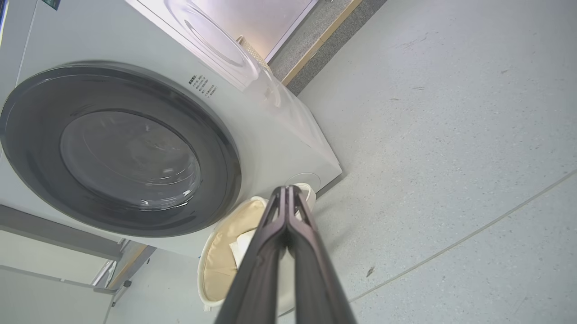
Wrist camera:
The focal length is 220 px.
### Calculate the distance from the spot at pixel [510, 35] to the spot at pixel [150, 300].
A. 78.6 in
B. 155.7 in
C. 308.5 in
A.

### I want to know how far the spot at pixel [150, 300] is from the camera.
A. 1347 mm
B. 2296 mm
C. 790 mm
A.

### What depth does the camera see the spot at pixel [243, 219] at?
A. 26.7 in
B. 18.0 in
A.

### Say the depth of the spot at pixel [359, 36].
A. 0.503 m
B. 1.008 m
B.

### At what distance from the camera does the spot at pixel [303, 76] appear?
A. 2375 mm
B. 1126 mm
B.

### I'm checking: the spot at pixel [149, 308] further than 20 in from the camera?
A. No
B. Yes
B.

